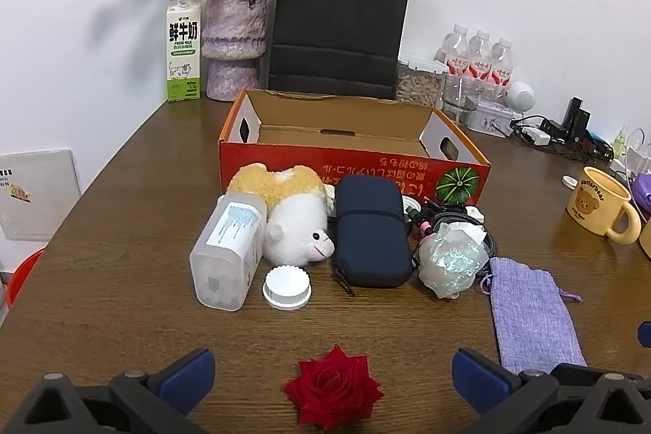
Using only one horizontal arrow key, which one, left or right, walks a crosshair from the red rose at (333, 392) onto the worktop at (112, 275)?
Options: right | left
left

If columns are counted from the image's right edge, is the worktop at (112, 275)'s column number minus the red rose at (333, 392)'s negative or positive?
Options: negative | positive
positive

